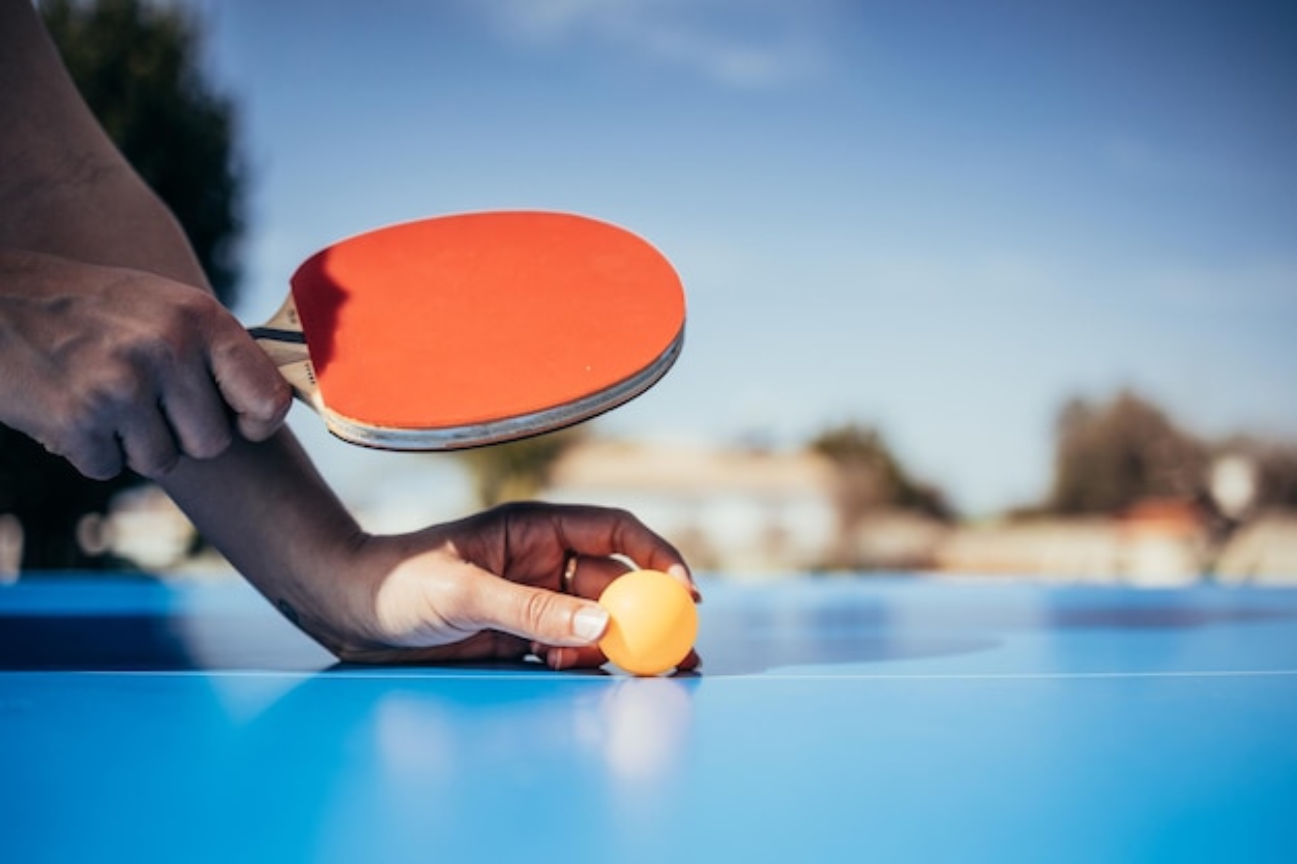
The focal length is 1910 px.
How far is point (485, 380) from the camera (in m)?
0.718
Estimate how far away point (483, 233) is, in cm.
83.3
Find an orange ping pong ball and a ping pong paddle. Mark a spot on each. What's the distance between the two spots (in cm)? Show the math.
Orange ping pong ball: at (647, 622), depth ≈ 74.1 cm
Ping pong paddle: at (477, 328), depth ≈ 75.7 cm
Gap across the image ≈ 13.3 cm
Depth gap = 75.7 − 74.1 = 1.6 cm
Distance = √(gap across the image² + depth gap²) = √(13.3² + 1.6²) = 13.4 cm
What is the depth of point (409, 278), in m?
0.799
